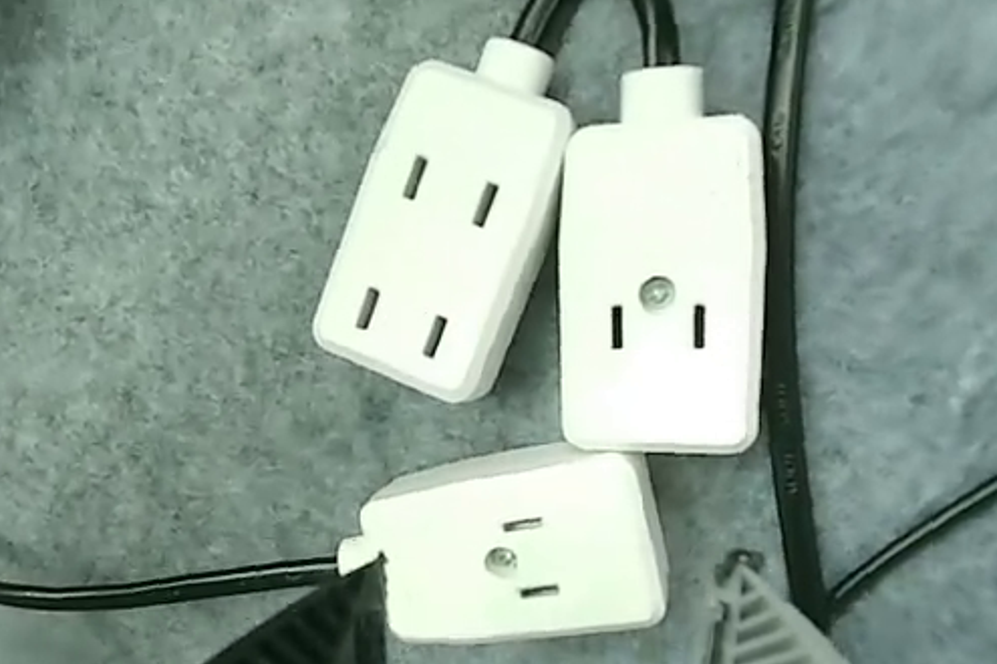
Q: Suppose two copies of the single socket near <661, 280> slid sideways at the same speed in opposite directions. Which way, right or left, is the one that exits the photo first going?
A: Right
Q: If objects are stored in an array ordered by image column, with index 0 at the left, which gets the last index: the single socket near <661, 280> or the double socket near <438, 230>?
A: The single socket
